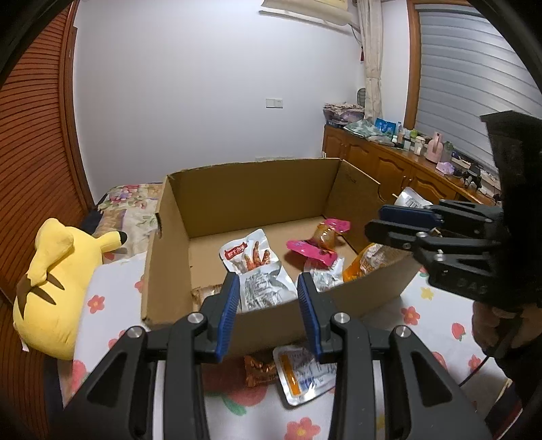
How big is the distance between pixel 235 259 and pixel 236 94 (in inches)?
71.00

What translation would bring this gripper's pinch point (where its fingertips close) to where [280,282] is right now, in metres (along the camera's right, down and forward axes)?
(0.013, 0.035, 0.113)

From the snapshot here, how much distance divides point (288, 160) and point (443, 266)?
288 mm

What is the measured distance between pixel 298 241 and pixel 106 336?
31.6 cm

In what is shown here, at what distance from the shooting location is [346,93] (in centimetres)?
187.5

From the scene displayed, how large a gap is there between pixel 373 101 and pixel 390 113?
0.679 feet

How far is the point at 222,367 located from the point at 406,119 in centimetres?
211.1

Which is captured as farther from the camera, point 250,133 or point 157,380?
point 250,133

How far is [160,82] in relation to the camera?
1.28 meters

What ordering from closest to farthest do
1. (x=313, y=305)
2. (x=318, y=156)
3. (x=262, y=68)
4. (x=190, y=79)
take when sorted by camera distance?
1. (x=313, y=305)
2. (x=190, y=79)
3. (x=262, y=68)
4. (x=318, y=156)

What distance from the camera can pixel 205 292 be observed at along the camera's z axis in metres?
0.26

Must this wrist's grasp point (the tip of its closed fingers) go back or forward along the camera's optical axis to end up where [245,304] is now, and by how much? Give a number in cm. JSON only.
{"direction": "forward", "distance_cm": 10.4}

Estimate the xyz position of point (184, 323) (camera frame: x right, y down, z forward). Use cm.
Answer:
(-3.3, 3.9, 7.0)

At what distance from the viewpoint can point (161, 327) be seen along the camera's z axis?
107mm

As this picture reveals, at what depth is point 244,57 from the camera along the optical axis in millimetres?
1401

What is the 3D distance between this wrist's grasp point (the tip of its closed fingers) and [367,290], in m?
0.10

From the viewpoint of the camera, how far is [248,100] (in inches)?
65.57

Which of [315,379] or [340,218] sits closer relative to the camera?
[315,379]

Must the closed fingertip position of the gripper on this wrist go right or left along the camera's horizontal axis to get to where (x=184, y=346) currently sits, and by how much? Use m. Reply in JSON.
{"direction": "left", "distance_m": 0.029}

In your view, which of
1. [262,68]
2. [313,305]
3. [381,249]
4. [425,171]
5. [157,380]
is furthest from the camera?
[262,68]

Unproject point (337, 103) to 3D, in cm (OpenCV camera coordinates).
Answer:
(74.9, -133.6, 192.2)

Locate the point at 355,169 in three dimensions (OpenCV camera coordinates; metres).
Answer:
(0.147, -0.094, 0.323)

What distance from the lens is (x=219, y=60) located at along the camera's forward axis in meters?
1.35

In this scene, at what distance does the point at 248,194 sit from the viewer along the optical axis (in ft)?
1.11

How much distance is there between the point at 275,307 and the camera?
4.85 inches

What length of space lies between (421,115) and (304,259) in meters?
1.95
